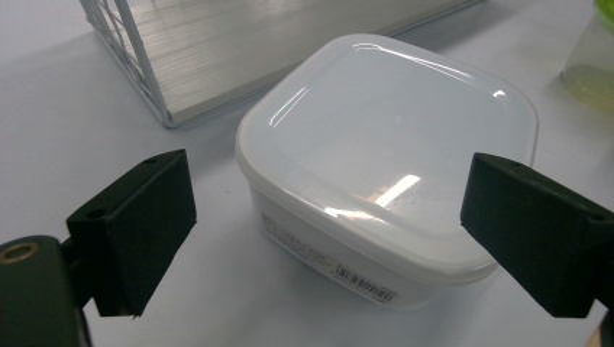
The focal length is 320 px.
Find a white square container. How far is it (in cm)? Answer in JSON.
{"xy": [333, 206], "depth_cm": 11.3}
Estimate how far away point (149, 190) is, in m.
0.074
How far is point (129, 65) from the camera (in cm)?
23.4
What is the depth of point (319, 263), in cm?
14.8
